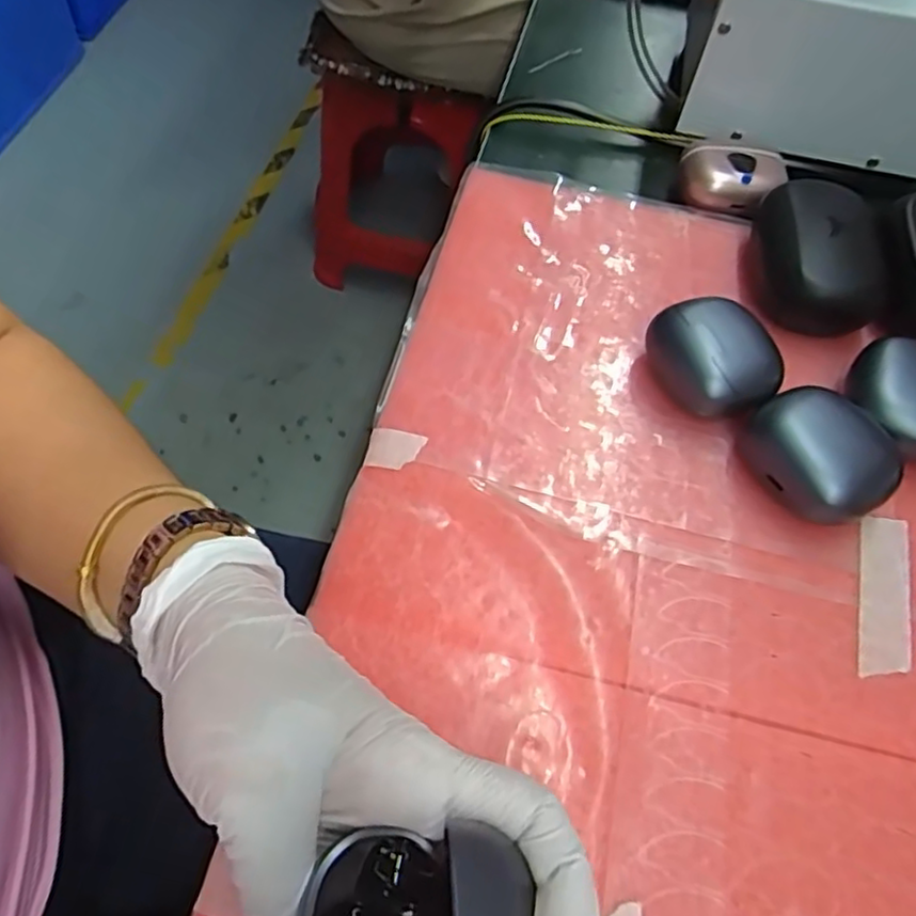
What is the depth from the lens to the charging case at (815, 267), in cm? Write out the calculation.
Edge pixels: (815, 179), (816, 337)
Actual size across the view ≈ 7.8 cm
Size in the image = √((816 − 815)² + (337 − 179)²) = 158 px
Focal length ≈ 700 px
Distance from the camera = focal length × actual size ÷ size in the image = 700 × 7.8 ÷ 158 = 34.6 cm
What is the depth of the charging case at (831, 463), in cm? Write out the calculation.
Edge pixels: (769, 400), (876, 508)
Actual size across the view ≈ 6.3 cm
Size in the image = √((876 − 769)² + (508 − 400)²) = 152 px
Distance from the camera = focal length × actual size ÷ size in the image = 700 × 6.3 ÷ 152 = 29.0 cm
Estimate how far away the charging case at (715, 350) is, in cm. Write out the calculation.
Edge pixels: (646, 358), (782, 358)
Actual size across the view ≈ 6.0 cm
Size in the image = 782 − 646 = 136 px
Distance from the camera = focal length × actual size ÷ size in the image = 700 × 6.0 ÷ 136 = 30.9 cm
